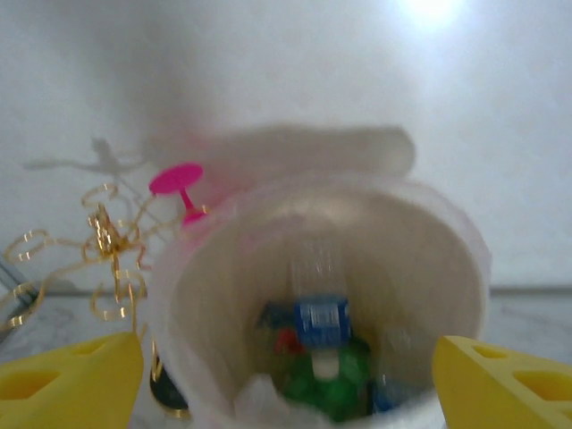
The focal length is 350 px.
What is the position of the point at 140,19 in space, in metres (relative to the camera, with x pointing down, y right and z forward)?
(-0.225, -0.165, 0.395)

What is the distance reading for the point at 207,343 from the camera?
1.168 ft

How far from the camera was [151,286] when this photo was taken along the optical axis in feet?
1.02

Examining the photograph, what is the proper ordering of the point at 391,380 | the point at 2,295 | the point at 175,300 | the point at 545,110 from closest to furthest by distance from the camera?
the point at 175,300 < the point at 391,380 < the point at 545,110 < the point at 2,295

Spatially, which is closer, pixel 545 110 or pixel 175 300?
pixel 175 300

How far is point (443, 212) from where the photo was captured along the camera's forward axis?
0.32 meters

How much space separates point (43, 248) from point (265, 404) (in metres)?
0.69

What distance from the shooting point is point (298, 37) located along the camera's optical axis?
1.267 ft

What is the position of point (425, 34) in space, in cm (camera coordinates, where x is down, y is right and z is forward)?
(-19.3, 14.8, 36.8)

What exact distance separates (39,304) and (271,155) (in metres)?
0.68

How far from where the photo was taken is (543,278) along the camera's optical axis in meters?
0.57

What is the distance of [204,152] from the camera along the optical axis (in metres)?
0.50

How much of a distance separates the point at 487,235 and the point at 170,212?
19.92 inches

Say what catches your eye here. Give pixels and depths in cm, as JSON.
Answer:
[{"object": "blue-labelled bottle", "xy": [320, 322], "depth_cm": 38.3}, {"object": "bin", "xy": [179, 268], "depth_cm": 33.3}]

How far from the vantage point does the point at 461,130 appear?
431 mm

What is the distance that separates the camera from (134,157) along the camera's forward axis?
52.7cm

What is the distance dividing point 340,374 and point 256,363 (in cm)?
11.5

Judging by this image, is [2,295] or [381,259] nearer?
[381,259]
